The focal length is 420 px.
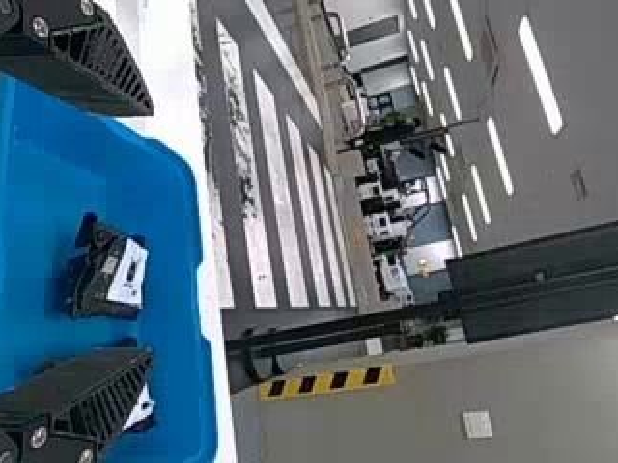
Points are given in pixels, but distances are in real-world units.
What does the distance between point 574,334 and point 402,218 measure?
6859mm

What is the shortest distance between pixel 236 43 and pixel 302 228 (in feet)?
6.01

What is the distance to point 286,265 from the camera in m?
3.57

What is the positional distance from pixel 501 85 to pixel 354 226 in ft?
10.59

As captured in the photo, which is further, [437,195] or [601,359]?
[437,195]

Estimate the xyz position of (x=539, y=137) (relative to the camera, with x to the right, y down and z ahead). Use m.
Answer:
(2.563, -1.042, 4.645)

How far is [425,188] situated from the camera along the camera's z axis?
8606 millimetres

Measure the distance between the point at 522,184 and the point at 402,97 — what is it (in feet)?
10.16

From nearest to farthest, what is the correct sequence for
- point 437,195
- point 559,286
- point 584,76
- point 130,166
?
point 130,166 < point 559,286 < point 584,76 < point 437,195

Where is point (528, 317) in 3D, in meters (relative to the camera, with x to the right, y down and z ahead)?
(0.827, 0.325, 1.582)

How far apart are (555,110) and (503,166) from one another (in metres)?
2.00

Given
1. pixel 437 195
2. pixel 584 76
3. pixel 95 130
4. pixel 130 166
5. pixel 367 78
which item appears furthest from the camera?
pixel 437 195

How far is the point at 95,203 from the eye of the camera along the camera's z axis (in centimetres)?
42.6

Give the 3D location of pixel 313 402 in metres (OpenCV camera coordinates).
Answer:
(0.027, 0.968, 2.372)

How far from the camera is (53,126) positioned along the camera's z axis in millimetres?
351

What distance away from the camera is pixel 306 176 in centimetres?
504.4

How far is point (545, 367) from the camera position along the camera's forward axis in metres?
2.08

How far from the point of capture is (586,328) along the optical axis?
2235 millimetres

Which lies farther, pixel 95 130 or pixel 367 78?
pixel 367 78

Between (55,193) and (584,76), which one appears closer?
(55,193)

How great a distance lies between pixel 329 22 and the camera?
7.68 meters

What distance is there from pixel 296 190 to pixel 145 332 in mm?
4003

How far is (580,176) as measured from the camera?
392.7cm
